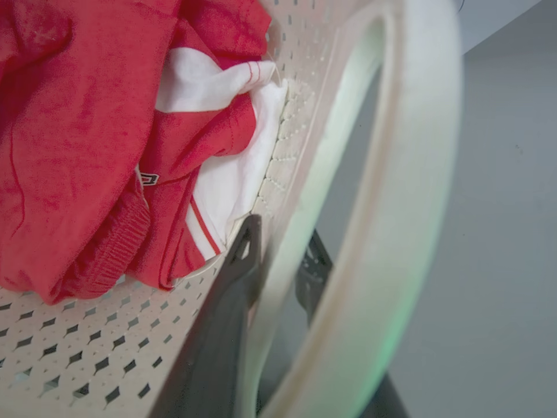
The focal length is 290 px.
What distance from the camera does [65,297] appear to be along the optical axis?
0.17m

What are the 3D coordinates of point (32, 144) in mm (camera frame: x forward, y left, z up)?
(164, 148, 39)

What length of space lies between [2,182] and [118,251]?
78mm

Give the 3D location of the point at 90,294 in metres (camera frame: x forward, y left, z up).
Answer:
(0.172, 0.115, -0.052)

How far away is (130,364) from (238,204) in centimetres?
12.1

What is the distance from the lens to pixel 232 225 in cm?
21.5

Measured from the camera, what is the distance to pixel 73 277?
0.17 meters

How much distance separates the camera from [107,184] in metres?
0.17

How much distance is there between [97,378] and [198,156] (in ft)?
0.47

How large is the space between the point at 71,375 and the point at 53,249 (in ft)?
0.22

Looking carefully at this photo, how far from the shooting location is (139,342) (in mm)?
177

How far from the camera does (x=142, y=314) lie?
0.19 m

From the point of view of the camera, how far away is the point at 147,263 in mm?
203

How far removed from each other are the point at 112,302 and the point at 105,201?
7.4 cm

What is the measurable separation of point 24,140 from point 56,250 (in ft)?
0.23

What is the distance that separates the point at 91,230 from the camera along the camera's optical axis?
16.4 centimetres

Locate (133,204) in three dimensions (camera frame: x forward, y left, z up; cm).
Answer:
(18.5, 9.5, 0.3)

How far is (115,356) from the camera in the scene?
166 mm
